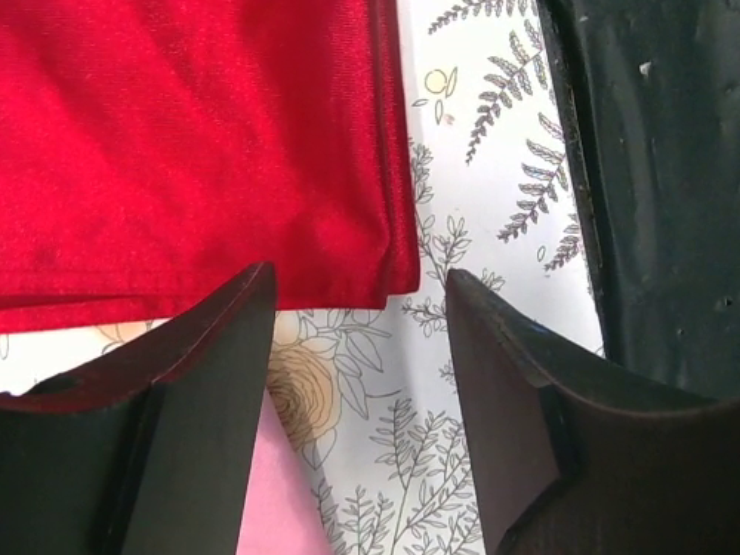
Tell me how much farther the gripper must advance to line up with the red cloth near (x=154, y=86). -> 5.8 centimeters
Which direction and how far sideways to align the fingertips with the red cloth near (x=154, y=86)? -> 6.2 centimeters left
